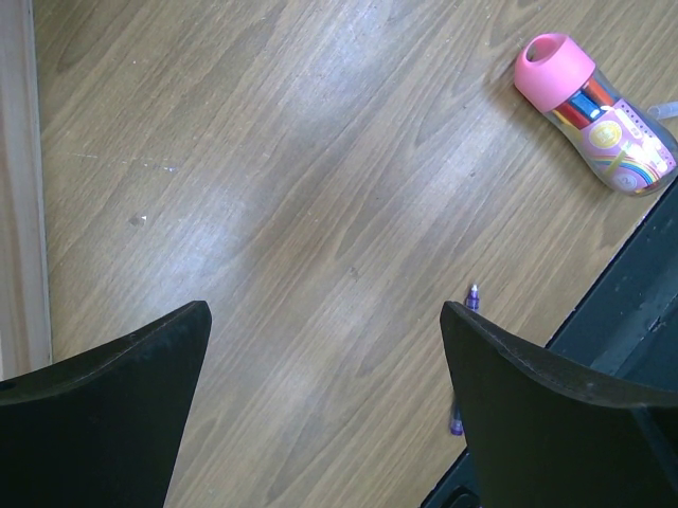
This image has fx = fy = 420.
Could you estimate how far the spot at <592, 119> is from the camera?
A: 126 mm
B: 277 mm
B
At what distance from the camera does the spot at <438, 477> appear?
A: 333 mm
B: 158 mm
A
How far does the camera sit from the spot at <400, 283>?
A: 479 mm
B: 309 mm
B
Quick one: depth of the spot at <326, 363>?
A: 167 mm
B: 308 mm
B
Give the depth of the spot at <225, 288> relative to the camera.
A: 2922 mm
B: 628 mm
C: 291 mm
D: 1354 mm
C
